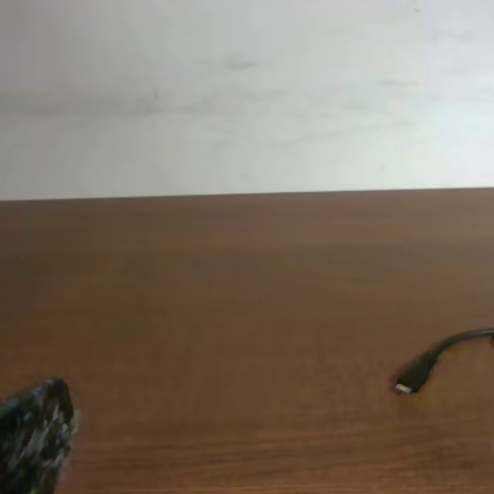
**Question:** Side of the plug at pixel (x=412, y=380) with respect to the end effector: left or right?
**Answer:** right

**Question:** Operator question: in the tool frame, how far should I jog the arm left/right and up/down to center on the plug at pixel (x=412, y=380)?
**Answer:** 8.6 centimetres right, 15.6 centimetres down

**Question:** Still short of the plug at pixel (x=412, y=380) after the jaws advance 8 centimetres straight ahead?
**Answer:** yes

